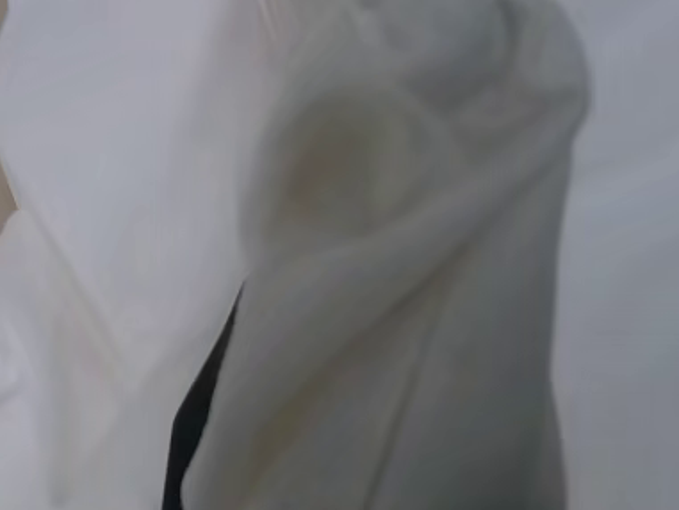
Between pixel (674, 125) and pixel (63, 98), the one closer to the camera is pixel (63, 98).
The depth of pixel (672, 402) is 194 millimetres.
The range from the camera to pixel (4, 332) is 166 millimetres.
Relative to the camera, pixel (6, 84) sits at a depth of 180 millimetres.
Relative to the camera, pixel (189, 143) sits at a depth of 172 millimetres.
The range from the camera to pixel (61, 22) is 182 millimetres.
